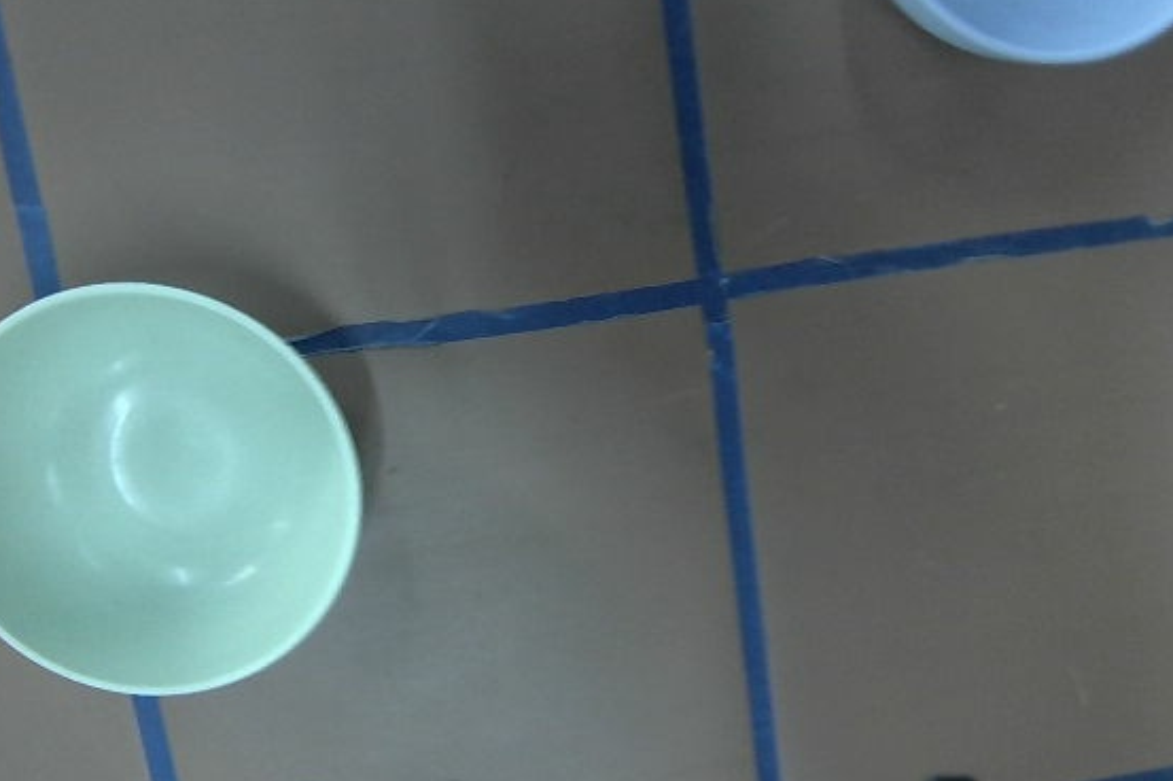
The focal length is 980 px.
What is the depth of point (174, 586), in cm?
35.8
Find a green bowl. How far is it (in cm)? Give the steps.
Location: (143, 487)
Opposite edges: (51, 669), (231, 308)
Size in the image = √((231 - 51)² + (669 - 308)²) = 403 px
Real size ≈ 13.3 cm
Distance = focal length · real size / size in the image = 980 · 13.3 / 403 = 32.3 cm
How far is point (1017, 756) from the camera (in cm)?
42.3
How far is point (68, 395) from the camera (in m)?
0.341
